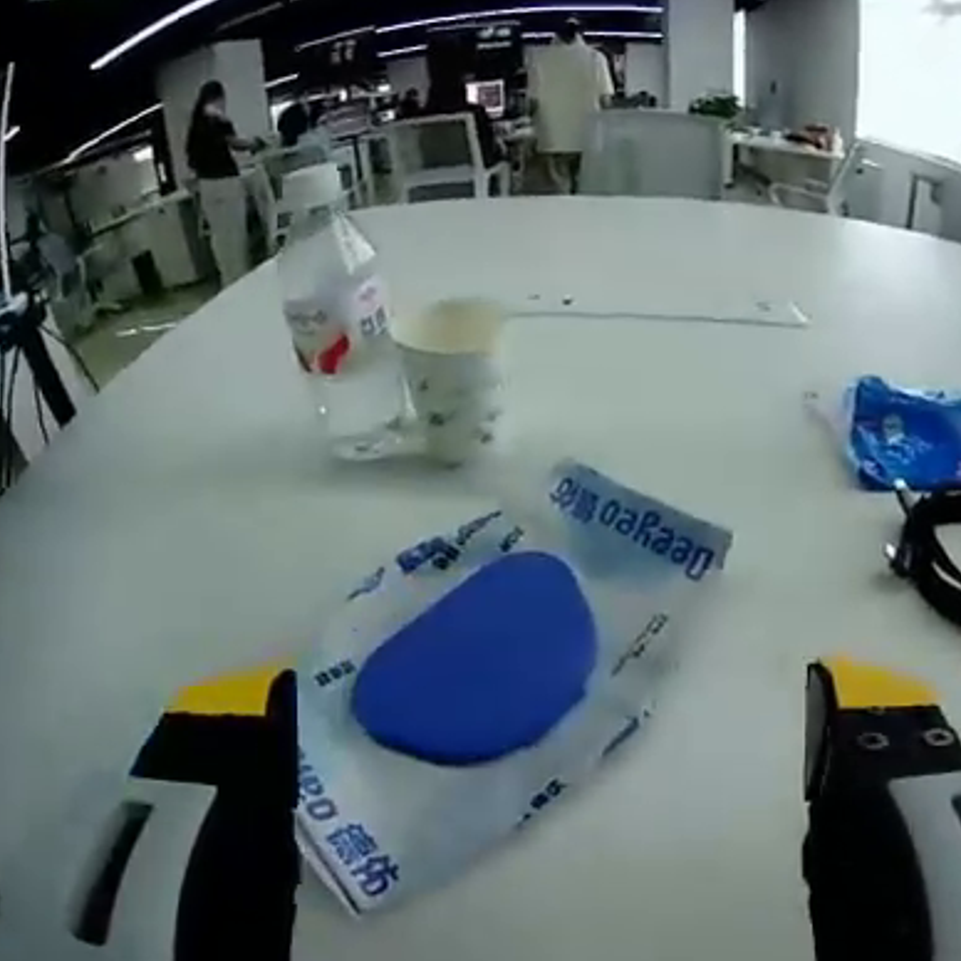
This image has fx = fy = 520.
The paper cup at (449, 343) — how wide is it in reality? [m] 0.050
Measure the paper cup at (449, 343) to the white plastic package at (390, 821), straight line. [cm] 22.4
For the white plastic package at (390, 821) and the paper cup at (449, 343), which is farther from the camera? paper cup
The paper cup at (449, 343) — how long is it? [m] 0.095
